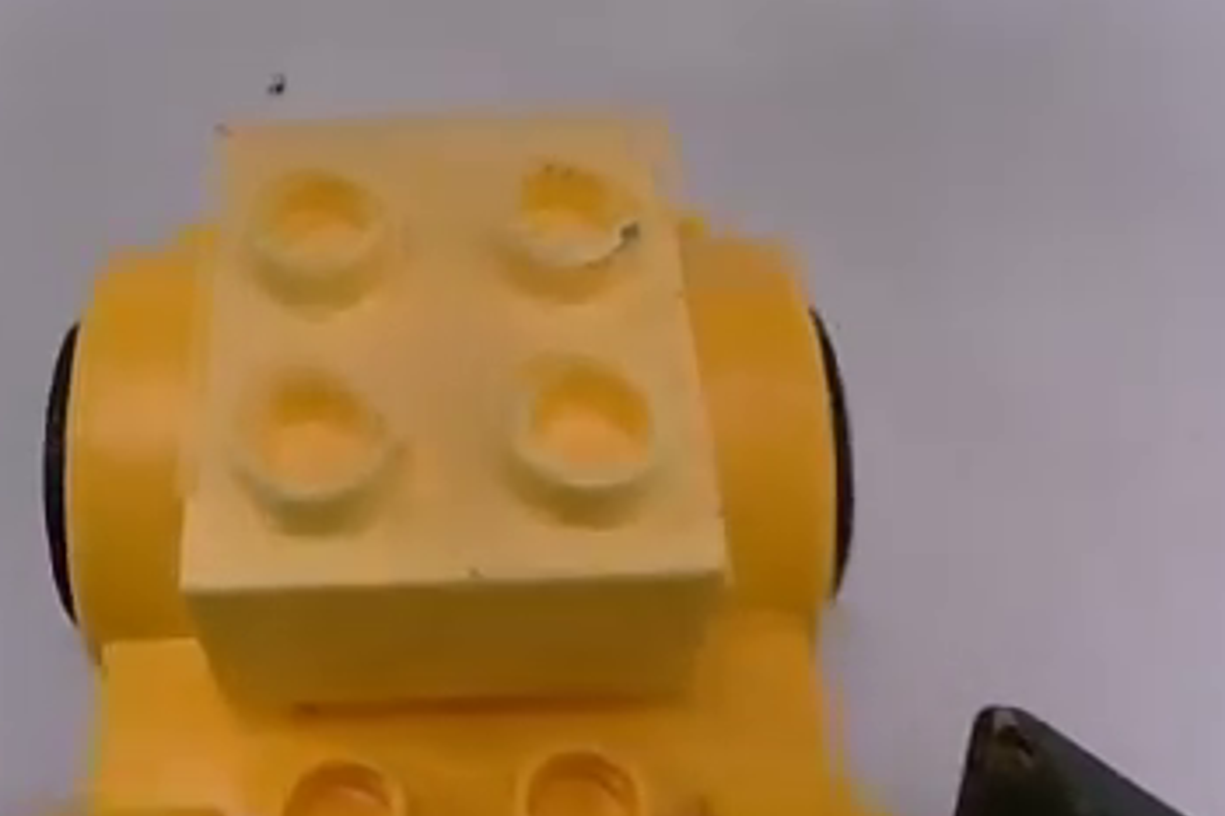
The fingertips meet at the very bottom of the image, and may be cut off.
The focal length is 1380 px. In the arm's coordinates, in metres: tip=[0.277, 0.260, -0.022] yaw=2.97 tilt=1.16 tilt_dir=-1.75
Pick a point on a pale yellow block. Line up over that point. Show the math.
Pale yellow block: at (453, 383)
Where the gripper would land: (458, 793)
Offset right in the image ≈ 0.000 m
Offset up in the image ≈ 0.016 m
Image right, in the arm's axes = (cos(yaw), sin(yaw)) = (cos(2.97), sin(2.97)) = (-0.985, 0.171)
Image up, in the arm's axes = (-sin(yaw), cos(yaw)) = (-0.171, -0.985)
Move = offset right × image right + offset up × image up = 0.000 × (-0.985, 0.171) + 0.016 × (-0.171, -0.985) = (-0.003, -0.016) m
New position = tip + move = (0.277, 0.260) + (-0.003, -0.016) = (0.274, 0.244) m
Distance to move = √((-0.003)² + (-0.016)²) = 0.016 m
Lined up already (within 0.02 m)? 0.016 < 0.02, so yes
